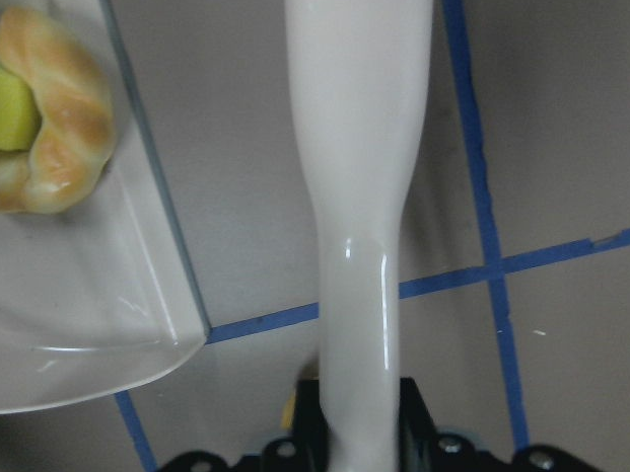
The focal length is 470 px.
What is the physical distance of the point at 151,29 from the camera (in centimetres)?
24.1

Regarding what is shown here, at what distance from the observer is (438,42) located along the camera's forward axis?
0.238 metres

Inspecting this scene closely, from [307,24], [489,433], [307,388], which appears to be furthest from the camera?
[489,433]

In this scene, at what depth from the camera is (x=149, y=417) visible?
302mm

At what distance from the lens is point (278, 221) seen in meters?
0.265

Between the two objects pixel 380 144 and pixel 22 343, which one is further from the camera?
pixel 22 343

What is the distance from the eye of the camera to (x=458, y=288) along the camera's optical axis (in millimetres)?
271

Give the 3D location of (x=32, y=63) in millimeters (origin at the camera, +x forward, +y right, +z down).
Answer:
(210, -125, -77)

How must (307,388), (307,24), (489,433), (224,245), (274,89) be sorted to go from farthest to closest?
(489,433), (224,245), (274,89), (307,388), (307,24)

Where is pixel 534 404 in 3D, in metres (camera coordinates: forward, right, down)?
(0.289, 0.135, 0.104)

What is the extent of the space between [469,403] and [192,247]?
0.634 feet

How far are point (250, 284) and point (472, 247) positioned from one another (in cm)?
12.9

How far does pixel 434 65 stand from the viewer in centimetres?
24.1

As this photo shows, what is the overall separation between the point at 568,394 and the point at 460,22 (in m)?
0.226

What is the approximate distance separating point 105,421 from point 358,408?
0.237 metres

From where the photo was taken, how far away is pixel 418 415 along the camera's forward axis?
0.429 ft

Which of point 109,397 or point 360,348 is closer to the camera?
point 360,348

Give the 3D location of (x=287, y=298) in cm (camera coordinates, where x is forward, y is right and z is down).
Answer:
(27.8, -1.6, 3.7)

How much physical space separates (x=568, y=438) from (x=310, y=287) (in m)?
0.190

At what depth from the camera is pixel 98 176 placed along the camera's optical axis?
0.240 m

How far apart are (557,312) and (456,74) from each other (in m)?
0.148

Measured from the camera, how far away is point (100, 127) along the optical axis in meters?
0.225

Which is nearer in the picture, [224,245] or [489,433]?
[224,245]
